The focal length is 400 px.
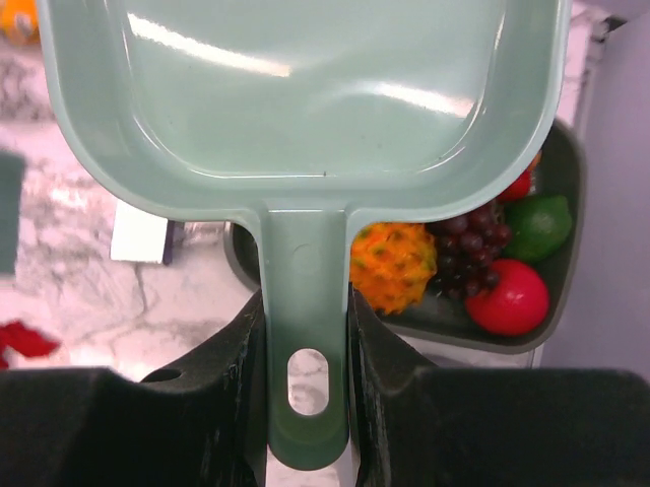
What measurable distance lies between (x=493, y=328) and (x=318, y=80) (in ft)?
1.143

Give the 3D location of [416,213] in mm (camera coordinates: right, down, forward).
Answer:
(26, -9, 115)

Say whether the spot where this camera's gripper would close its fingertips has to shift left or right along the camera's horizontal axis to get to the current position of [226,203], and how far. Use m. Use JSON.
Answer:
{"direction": "left", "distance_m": 0.024}

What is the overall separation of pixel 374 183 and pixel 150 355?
350mm

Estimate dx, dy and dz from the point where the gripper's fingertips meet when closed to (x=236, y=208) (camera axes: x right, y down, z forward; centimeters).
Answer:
(-2.0, -3.0, -3.5)

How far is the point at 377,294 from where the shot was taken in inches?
13.86

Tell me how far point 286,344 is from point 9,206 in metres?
0.403

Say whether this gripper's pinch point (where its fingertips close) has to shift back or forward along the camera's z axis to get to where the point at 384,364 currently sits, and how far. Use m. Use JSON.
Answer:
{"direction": "back", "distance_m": 0.068}

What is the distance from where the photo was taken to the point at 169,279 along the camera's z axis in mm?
406

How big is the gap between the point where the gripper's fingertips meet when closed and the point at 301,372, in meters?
0.299

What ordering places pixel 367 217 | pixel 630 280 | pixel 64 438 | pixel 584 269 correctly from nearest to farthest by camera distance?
pixel 64 438
pixel 367 217
pixel 630 280
pixel 584 269

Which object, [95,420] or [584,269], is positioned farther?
[584,269]

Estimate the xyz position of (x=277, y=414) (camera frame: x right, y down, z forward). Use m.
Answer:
(-0.016, 0.053, 0.124)

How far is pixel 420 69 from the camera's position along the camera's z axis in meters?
0.132

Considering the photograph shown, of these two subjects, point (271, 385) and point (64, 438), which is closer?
point (64, 438)

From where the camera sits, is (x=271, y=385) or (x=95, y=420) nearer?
(x=95, y=420)

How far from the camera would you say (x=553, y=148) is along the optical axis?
43.5 cm

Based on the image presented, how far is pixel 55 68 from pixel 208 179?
0.052m

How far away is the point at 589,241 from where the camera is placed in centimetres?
48.2

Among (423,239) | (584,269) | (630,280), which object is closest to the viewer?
(423,239)

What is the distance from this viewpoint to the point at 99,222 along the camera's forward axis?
39.8cm

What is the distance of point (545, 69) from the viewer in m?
0.116

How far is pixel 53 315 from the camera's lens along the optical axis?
0.387 metres

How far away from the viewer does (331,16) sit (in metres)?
0.128

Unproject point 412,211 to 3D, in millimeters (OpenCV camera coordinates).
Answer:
(25, -10, 115)

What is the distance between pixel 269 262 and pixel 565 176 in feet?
1.398

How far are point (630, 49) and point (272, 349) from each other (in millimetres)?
614
